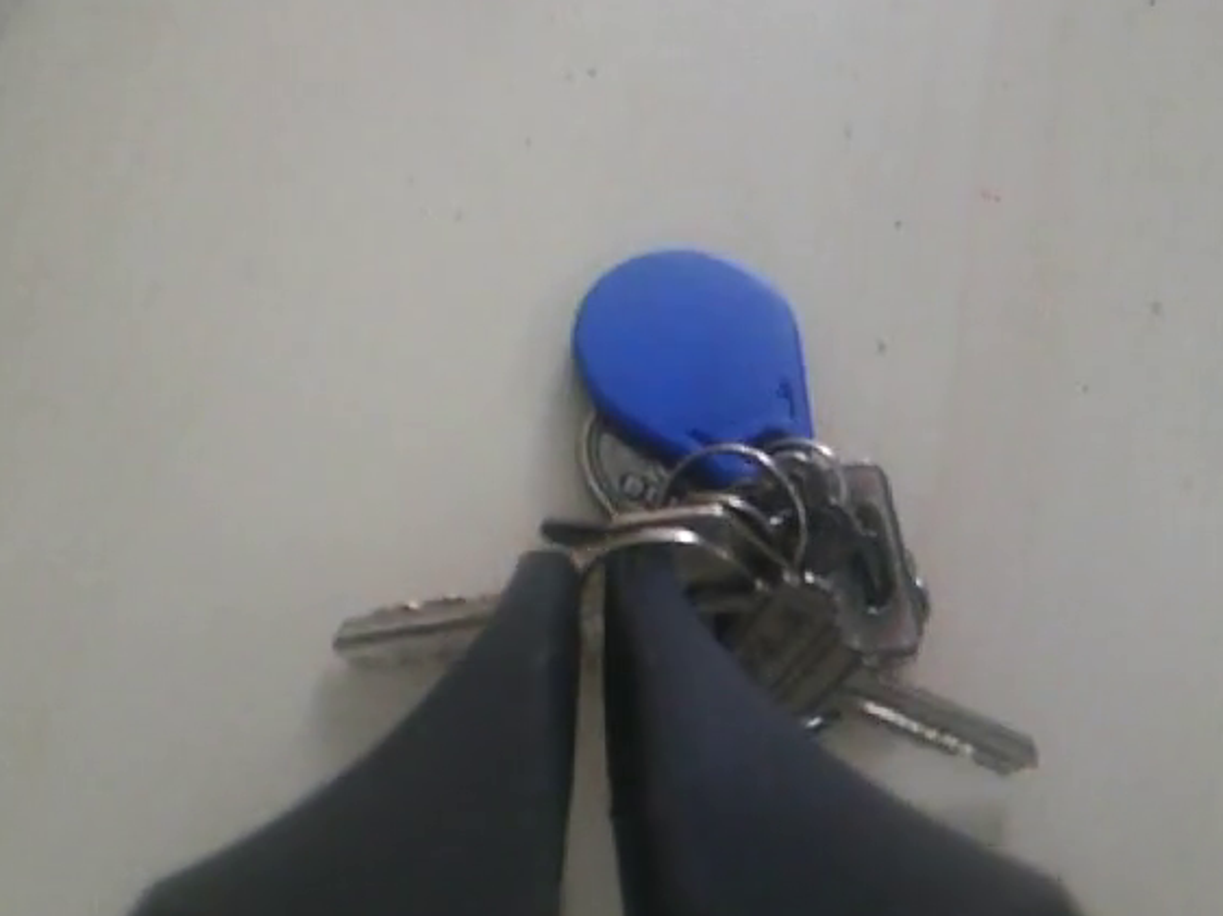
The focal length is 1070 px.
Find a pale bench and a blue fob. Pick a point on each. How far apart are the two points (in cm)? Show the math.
Pale bench: at (238, 268), depth: about 15.7 cm
Blue fob: at (690, 357), depth: about 14.3 cm
Offset in the image plane: about 6.6 cm
Depth offset = 15.7 - 14.3 = 1.4 cm
Total distance = sqrt(offset in the image plane^2 + depth offset^2) = sqrt(6.6^2 + 1.4^2) = 6.7 cm
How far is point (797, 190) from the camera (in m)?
0.165
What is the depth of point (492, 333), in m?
0.156
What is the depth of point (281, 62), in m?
0.166
